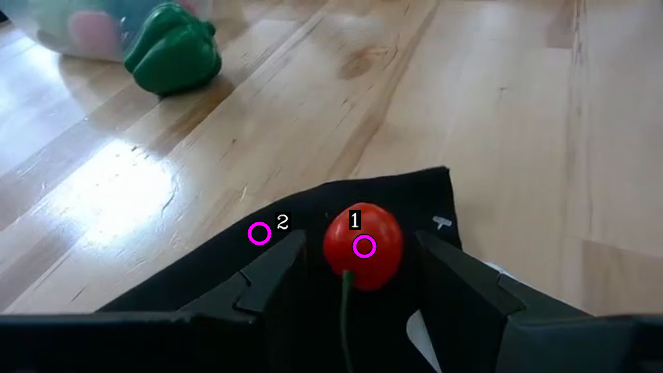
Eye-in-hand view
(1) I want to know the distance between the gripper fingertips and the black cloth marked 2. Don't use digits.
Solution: four centimetres
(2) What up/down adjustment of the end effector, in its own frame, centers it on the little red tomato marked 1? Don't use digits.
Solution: up by one centimetre
